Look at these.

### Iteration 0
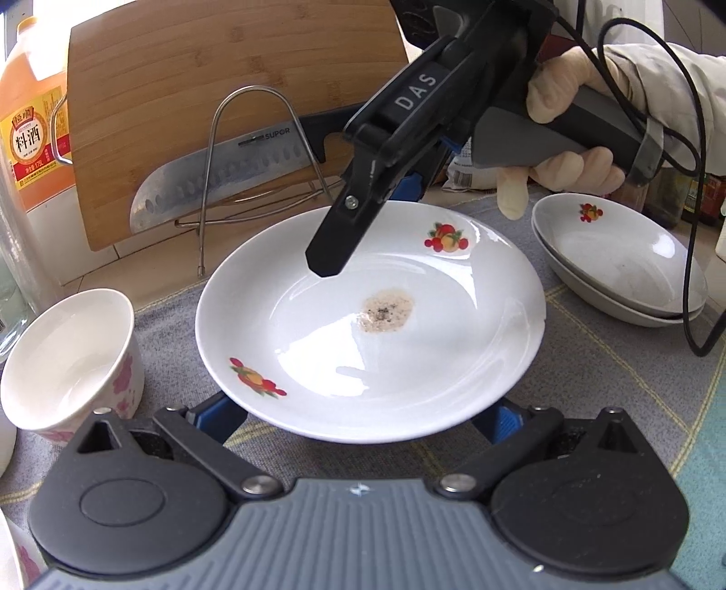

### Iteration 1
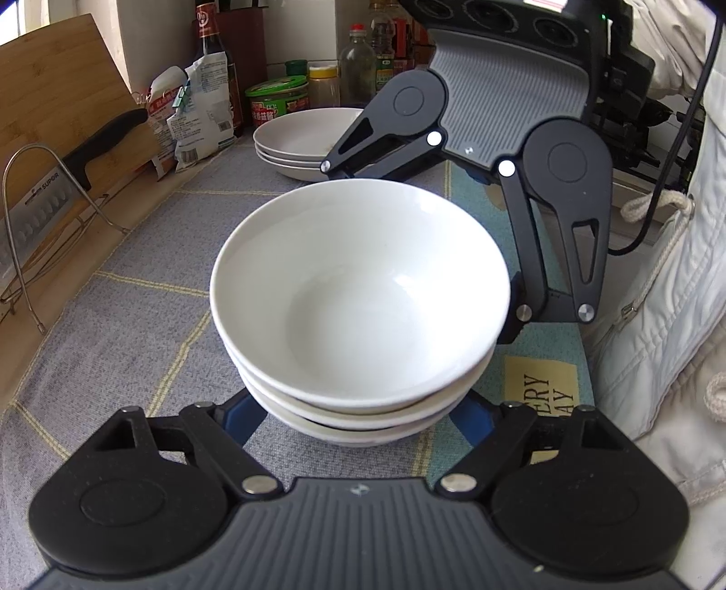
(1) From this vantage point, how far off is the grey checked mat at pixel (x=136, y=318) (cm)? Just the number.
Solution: 21.4
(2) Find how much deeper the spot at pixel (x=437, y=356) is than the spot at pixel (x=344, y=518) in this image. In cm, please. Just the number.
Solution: 8.1
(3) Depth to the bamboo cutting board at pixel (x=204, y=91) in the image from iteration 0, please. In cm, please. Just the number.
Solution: 23.0
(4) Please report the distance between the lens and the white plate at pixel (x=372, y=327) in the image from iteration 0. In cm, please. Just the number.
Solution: 17.4
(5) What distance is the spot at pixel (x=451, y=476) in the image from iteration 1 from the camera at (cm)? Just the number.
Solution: 6.0
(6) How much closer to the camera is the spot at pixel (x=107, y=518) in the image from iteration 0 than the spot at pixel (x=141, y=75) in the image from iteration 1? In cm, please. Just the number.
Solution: 29.9
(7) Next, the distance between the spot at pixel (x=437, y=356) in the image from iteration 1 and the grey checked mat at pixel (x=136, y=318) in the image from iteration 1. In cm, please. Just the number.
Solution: 21.4
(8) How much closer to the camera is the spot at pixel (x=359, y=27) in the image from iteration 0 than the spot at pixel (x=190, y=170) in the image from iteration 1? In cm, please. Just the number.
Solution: 13.3
